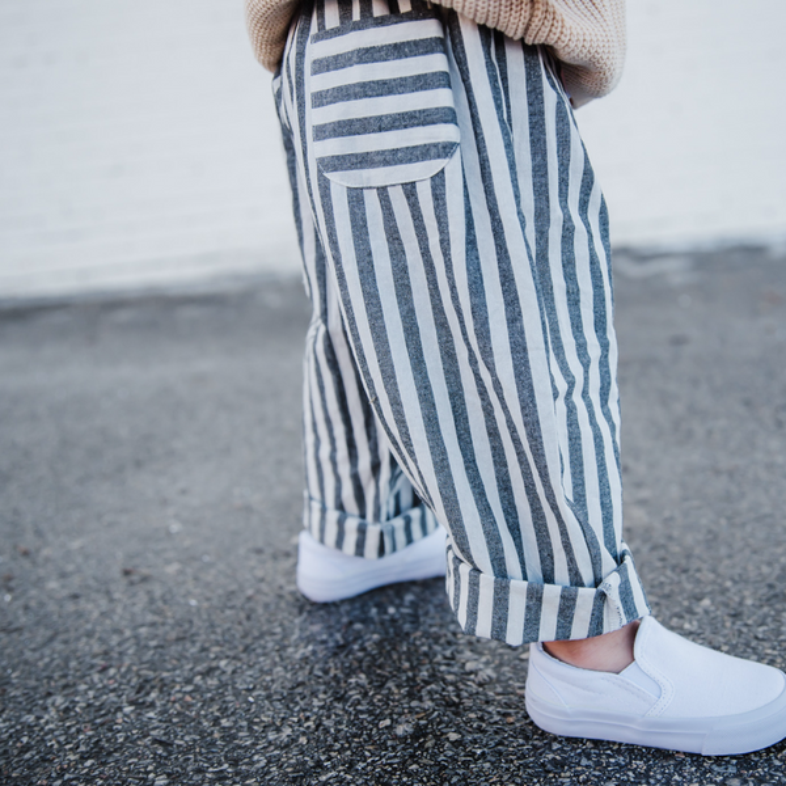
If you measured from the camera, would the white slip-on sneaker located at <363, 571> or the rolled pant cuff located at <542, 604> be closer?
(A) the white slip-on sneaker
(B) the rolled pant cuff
B
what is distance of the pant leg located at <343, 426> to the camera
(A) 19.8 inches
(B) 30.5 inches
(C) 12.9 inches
B
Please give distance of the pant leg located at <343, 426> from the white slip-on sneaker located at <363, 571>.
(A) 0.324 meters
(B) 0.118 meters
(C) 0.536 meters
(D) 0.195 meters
B
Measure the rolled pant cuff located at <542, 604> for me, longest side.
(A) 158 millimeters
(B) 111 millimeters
B
